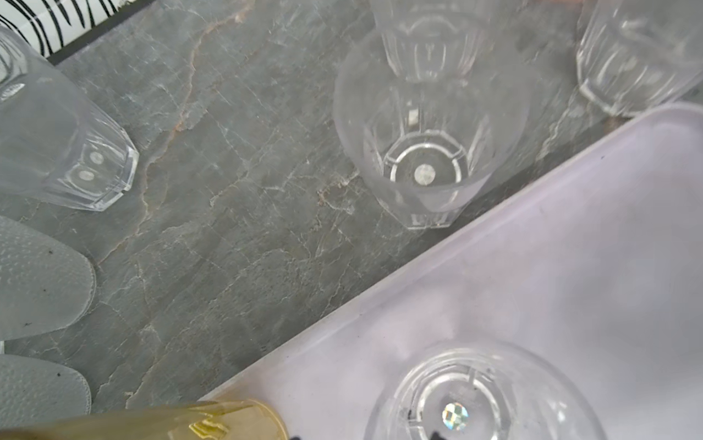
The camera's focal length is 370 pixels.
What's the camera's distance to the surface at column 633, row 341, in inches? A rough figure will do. Roughly 8 in.
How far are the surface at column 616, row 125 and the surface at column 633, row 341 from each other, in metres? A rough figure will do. 0.13 m or so.
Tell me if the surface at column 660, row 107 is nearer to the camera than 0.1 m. No.
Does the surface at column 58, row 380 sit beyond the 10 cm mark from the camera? Yes.
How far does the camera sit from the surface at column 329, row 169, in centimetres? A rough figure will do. Its depth is about 26 cm.
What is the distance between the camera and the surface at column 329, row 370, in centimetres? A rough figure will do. The camera is 22 cm from the surface at column 329, row 370.
